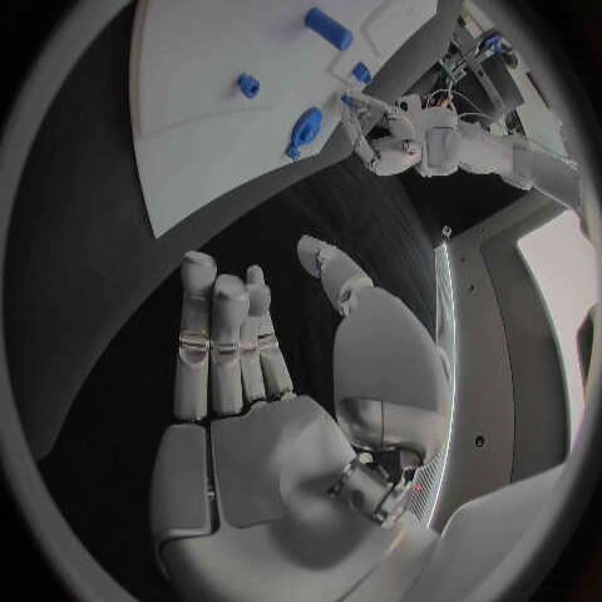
<question>What's the z-distance of the spot at (192, 221) from the camera, in centimeters? Use a full sentence.</question>
<answer>From the viewpoint of this photo, the spot at (192, 221) is 21.5 cm away.</answer>
<question>From the camera, how far is the spot at (217, 166), in centimeters? Use a full sentence.</question>
<answer>The z-distance from the camera to the spot at (217, 166) is 15.9 cm.</answer>
<question>For this image, determine the depth of the spot at (324, 345). (in centimeters) Use a full sentence.</question>
<answer>The depth of the spot at (324, 345) is 69.3 cm.</answer>
<question>What's the difference between how far the spot at (193, 240) is and how far the spot at (181, 177) is from the camera, in centimeters? Use a full sentence.</question>
<answer>Along the depth axis, the spot at (193, 240) lies beyond the spot at (181, 177) by 11.9 cm.</answer>
<question>The spot at (385, 226) vs the spot at (361, 220): how much deeper into the scene is the first, in centimeters? Use a full sentence.</question>
<answer>The depth of the spot at (385, 226) minus the depth of the spot at (361, 220) comes out to 20.0 cm.</answer>
<question>What's the 3D distance the spot at (324, 345) to the spot at (361, 220), in centimeters? Use a full sentence.</question>
<answer>The segment joining the spot at (324, 345) and the spot at (361, 220) has a length of 80.6 cm.</answer>
<question>Checking: how far is the spot at (385, 226) from the spot at (192, 221), in centimeters? Use a full sentence.</question>
<answer>Taking depth into account, the spot at (385, 226) and the spot at (192, 221) are 148.2 cm apart.</answer>
